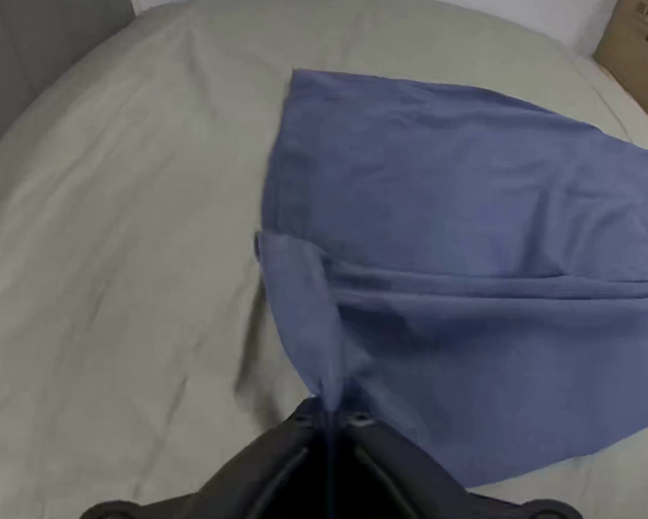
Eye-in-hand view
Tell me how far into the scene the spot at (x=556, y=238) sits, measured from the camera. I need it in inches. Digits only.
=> 7.7
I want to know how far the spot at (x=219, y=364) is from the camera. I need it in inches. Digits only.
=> 5.7
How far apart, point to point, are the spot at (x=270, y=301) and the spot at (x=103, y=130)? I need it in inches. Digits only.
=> 10.8
